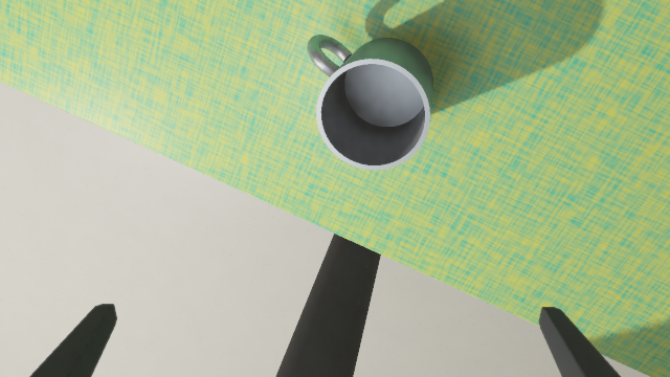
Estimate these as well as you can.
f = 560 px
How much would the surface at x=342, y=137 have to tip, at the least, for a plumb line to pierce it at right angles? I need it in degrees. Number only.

90

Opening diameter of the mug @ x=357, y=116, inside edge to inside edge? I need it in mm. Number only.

71

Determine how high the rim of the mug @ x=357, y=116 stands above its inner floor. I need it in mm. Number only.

92

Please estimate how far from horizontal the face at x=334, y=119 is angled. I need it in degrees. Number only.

90

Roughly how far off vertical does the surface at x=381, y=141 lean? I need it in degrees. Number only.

0

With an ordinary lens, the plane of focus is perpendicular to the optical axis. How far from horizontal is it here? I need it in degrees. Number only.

26

